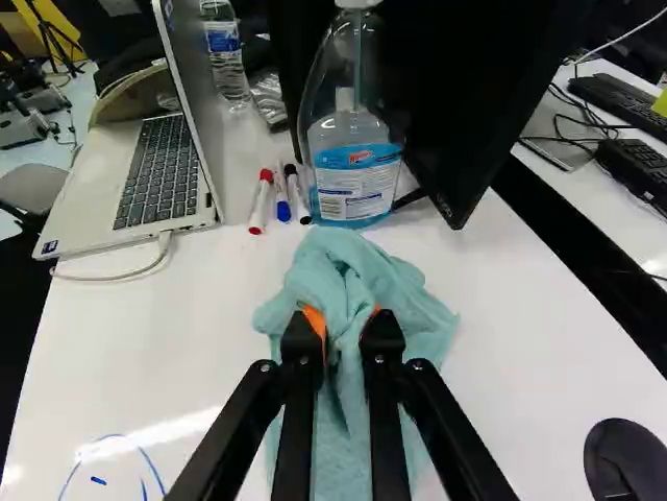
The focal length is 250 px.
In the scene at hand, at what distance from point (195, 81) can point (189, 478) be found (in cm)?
33.1

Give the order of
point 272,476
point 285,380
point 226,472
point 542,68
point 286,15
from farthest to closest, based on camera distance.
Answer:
1. point 286,15
2. point 272,476
3. point 542,68
4. point 285,380
5. point 226,472

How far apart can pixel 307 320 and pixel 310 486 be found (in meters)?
0.068

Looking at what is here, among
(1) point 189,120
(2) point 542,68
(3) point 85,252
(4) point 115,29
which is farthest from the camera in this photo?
(4) point 115,29

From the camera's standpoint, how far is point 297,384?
113 mm

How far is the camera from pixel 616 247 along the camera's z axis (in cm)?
31.6

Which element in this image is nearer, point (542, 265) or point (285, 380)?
point (285, 380)

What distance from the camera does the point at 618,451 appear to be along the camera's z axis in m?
0.199

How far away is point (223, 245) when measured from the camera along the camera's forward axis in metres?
0.317

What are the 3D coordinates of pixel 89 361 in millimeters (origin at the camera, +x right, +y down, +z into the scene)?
(-250, 100, 239)

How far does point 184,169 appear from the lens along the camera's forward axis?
38.0cm

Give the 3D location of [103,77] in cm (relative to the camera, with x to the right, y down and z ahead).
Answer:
(-49.0, -37.4, 49.0)

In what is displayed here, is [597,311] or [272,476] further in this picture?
[597,311]

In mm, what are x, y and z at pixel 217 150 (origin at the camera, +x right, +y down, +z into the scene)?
(-176, -154, 349)

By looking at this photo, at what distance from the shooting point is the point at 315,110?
0.734 feet

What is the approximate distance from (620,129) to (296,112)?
0.614 meters

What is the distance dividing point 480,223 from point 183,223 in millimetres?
396

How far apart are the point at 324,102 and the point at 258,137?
288mm

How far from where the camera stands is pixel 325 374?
12.9cm

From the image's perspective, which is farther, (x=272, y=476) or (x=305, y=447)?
(x=272, y=476)

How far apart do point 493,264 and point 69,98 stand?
11.706ft

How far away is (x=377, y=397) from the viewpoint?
10.8 centimetres

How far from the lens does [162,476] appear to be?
0.193 meters
